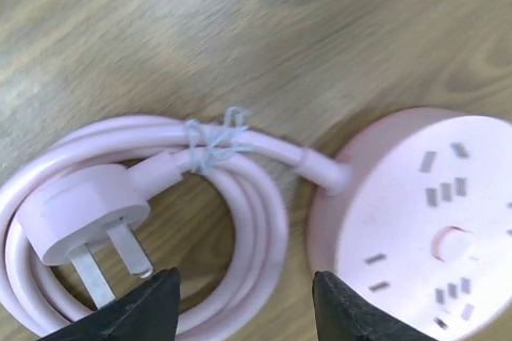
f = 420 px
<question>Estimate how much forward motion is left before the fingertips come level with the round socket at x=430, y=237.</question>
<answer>Looks like 1.8cm.</answer>
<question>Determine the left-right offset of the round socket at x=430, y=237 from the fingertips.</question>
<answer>My estimate is 7.1cm to the right.</answer>
